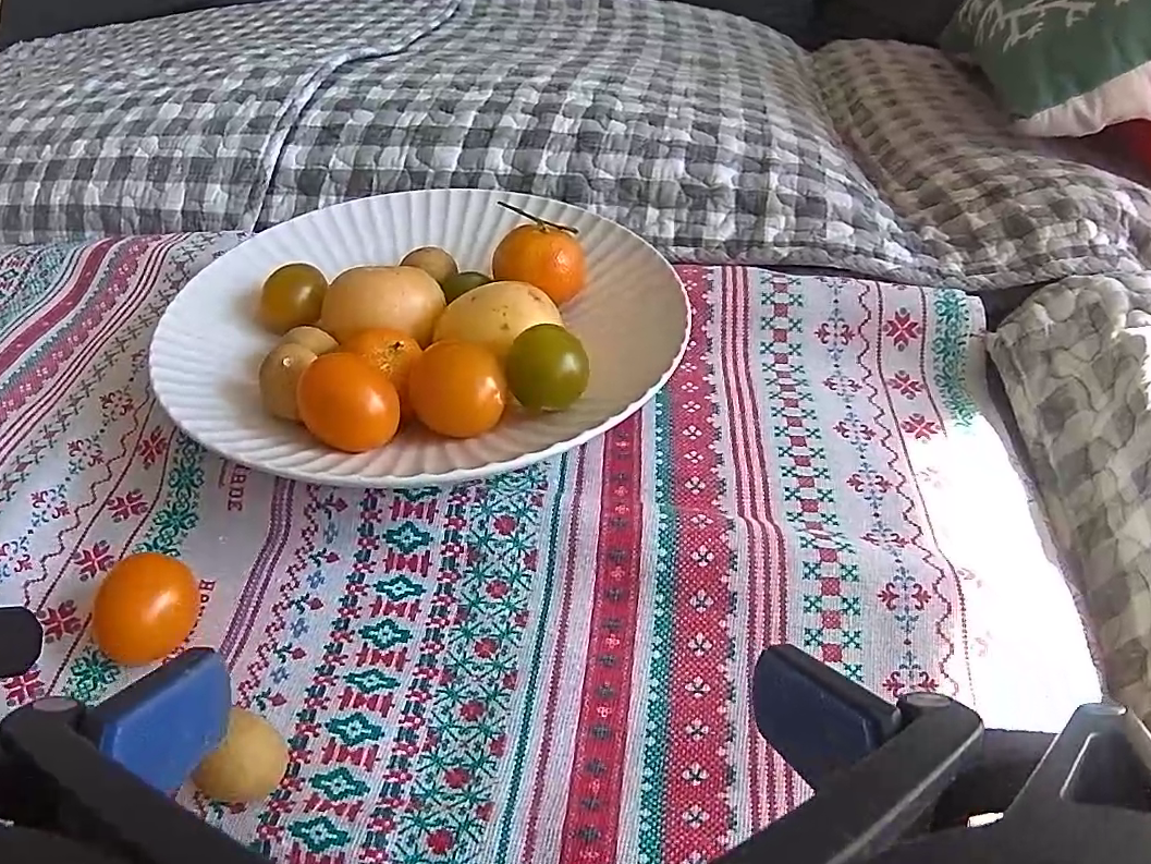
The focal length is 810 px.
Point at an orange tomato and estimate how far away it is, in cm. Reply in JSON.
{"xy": [349, 405], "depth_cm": 26.1}
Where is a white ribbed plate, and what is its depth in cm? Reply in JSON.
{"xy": [627, 316], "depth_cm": 32.0}
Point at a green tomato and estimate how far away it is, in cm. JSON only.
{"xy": [549, 361], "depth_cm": 26.9}
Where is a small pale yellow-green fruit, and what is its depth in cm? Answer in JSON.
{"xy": [246, 764], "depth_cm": 19.3}
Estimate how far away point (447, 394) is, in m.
0.271
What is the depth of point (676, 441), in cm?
30.0
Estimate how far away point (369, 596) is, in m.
0.256
